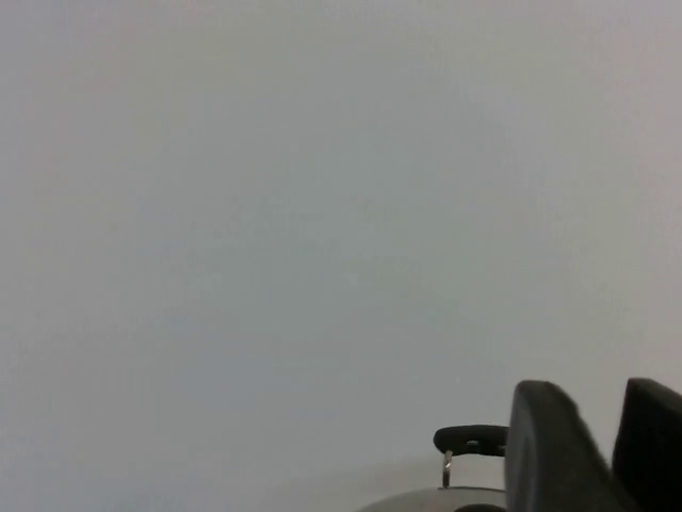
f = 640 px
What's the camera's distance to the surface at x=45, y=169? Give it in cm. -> Roughly 42.1 centimetres.
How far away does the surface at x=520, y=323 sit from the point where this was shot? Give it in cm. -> Around 53.0 centimetres.
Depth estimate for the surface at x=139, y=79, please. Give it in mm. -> Close to 418 millimetres.
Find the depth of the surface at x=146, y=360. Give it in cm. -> 47.3 centimetres, roughly.
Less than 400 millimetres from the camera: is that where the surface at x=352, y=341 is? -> No
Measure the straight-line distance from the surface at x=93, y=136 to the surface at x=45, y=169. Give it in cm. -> roughly 3.8 centimetres
